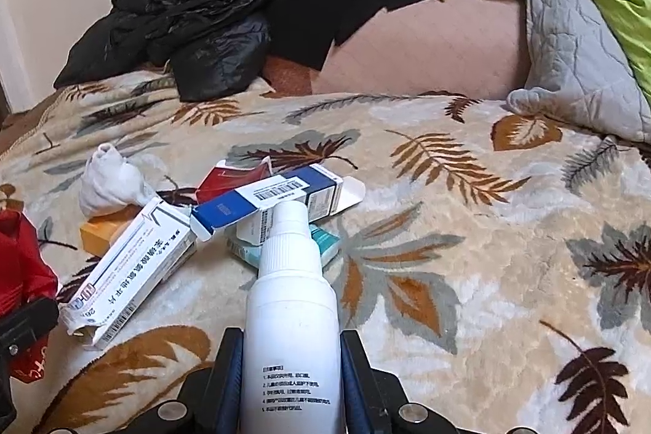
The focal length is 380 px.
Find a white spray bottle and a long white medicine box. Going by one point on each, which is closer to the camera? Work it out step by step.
White spray bottle: pixel (292, 346), depth: about 10.2 cm
Long white medicine box: pixel (135, 273), depth: about 24.4 cm
Depths: 10.2 < 24.4
Closer: white spray bottle
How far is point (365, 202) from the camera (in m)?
0.331
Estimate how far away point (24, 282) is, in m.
0.158
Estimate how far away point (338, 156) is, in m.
0.396
